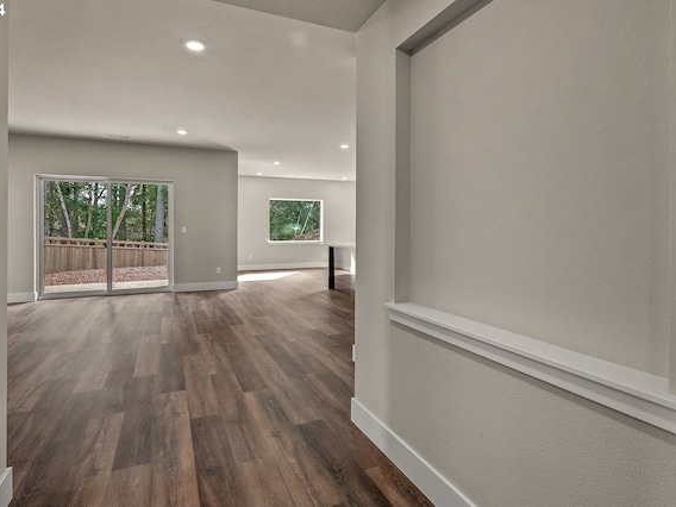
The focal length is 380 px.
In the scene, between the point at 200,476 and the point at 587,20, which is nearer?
the point at 587,20

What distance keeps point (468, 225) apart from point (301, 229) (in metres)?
9.34

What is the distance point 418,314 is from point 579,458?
71 cm

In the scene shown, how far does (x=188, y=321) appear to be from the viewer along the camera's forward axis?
14.7 feet

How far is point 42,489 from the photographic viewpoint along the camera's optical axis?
5.16 feet

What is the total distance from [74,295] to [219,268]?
227 cm

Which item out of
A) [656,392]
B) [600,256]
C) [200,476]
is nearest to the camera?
[656,392]

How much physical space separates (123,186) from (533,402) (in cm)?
666

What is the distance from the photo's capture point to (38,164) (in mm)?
5599

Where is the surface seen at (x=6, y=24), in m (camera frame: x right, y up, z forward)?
(-1.30, 0.90, 1.45)

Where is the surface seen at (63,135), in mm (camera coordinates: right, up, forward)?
(-4077, 1758, 5495)

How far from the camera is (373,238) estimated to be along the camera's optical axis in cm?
199

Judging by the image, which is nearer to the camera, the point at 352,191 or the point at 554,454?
the point at 554,454

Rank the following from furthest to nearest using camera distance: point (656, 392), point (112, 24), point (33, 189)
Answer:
point (33, 189)
point (112, 24)
point (656, 392)

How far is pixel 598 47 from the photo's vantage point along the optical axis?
3.38 feet

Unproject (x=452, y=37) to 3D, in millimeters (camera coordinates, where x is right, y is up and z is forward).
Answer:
(468, 882, 1542)

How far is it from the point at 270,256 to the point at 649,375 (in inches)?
382

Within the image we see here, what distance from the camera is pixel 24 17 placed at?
241 cm

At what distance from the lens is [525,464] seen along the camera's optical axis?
46.5 inches

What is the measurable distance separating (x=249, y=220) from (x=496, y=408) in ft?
30.2

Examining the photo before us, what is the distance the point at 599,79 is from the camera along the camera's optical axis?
1027 mm

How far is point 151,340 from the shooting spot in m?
3.70

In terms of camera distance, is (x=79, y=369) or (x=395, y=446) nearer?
(x=395, y=446)
